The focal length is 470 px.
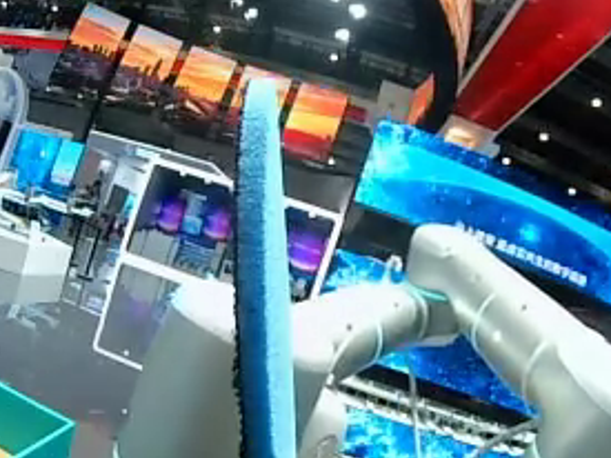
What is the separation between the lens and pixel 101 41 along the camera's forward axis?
666.6 cm

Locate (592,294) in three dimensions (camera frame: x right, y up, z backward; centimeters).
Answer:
(155.5, -30.2, -219.7)

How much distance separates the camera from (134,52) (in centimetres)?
681.5

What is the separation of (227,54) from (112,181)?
2640 millimetres

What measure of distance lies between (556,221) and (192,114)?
18.731 ft

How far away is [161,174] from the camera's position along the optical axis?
21.174 ft

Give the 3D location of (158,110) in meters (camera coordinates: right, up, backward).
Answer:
(-2.195, 1.852, -6.766)

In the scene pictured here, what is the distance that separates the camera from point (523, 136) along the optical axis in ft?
22.410

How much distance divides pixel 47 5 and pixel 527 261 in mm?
8312

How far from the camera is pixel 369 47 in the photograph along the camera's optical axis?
650.5 centimetres

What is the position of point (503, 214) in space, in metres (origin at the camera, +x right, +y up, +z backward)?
(1.010, 0.098, -2.273)

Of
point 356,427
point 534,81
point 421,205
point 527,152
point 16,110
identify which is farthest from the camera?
point 527,152

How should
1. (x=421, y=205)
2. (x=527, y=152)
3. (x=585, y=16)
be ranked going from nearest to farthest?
(x=421, y=205), (x=585, y=16), (x=527, y=152)

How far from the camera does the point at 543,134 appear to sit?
6671mm

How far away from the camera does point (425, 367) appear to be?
2.240m

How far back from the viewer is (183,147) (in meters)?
6.724

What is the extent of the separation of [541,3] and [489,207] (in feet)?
9.481

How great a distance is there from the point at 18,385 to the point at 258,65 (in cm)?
576.0

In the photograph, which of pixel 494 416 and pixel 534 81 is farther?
pixel 534 81

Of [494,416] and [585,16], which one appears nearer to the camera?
[494,416]

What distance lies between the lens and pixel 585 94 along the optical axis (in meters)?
5.513

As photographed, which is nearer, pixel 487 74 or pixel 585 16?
pixel 585 16

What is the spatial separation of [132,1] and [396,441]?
24.605 feet
